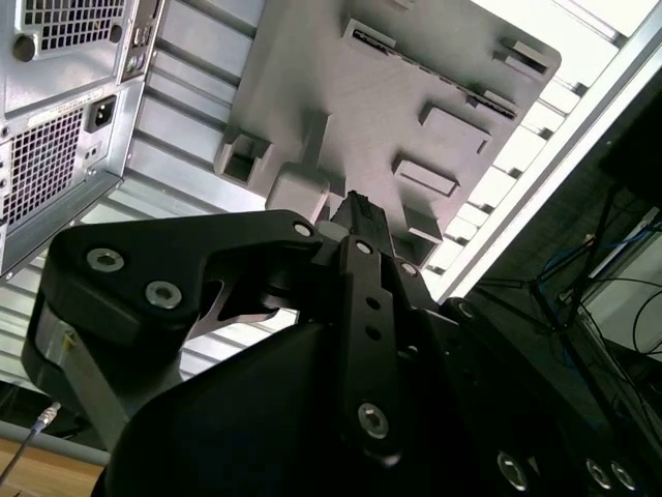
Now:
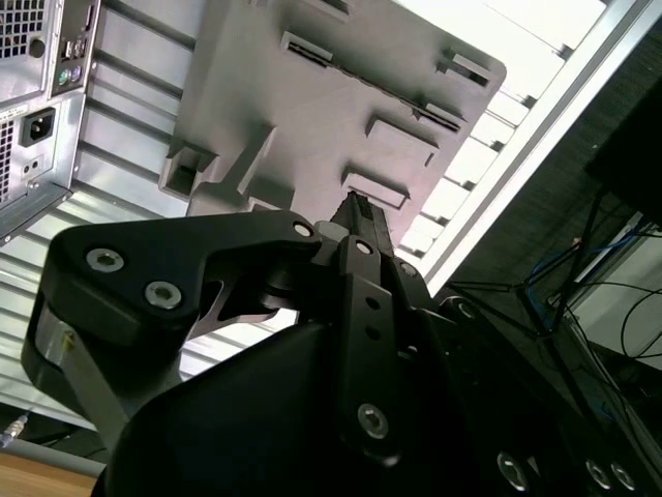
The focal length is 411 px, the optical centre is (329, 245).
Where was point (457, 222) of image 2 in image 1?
[502, 209]
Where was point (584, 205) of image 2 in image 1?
[597, 201]
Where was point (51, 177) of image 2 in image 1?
[105, 165]
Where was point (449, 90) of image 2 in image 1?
[505, 78]
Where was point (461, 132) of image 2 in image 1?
[516, 119]
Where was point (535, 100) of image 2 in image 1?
[586, 89]
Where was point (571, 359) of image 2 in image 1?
[586, 354]
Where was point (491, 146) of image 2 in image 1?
[540, 134]
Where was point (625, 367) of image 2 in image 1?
[635, 363]
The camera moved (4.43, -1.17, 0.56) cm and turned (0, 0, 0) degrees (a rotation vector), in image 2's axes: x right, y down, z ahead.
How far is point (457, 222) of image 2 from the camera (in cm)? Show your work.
Match in image 1: (502, 209)
Lens distortion: small
With the camera's turn undone = (502, 209) rotated by (0, 0, 0) degrees = (502, 209)
Shift in x = 502 - 457 = 45 px
Pixels from centre = 502 - 329 = 173 px
Depth = (focal length * move right - pixels from centre * move ahead) / shift = (411 * 4.43 - 173 * 0.56) / 45 = (1820.73 - 96.88) / 45 = 1723.85 / 45 = 38.3 cm
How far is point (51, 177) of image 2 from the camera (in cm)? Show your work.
Match in image 1: (105, 165)
Lens distortion: small
With the camera's turn undone = (105, 165) rotated by (0, 0, 0) degrees = (105, 165)
Shift in x = 105 - 51 = 54 px
Pixels from centre = 105 - 329 = -224 px
Depth = (focal length * move right - pixels from centre * move ahead) / shift = (411 * 4.43 - (-224) * 0.56) / 54 = (1820.73 - (-125.44)) / 54 = 1946.17 / 54 = 36.0 cm
